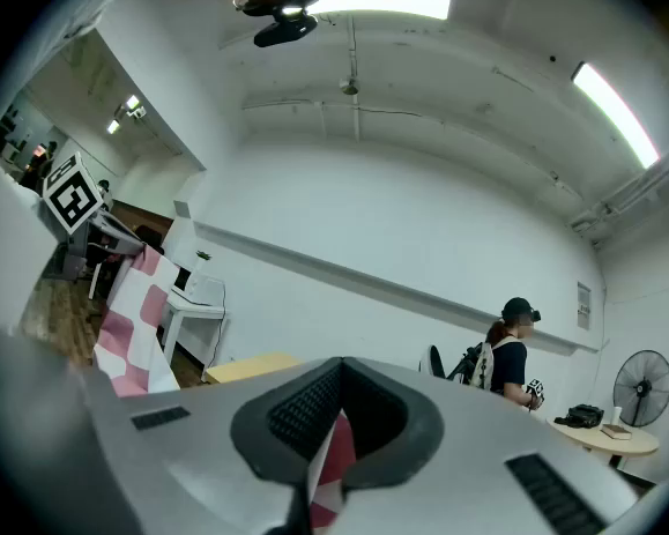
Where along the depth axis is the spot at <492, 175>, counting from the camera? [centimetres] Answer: 141.8
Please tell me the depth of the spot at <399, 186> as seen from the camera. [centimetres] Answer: 152.7
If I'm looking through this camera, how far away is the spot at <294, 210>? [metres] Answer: 1.593
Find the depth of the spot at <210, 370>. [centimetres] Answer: 50.6
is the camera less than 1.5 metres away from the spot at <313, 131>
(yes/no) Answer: no
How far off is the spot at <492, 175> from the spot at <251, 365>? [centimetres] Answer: 274.7
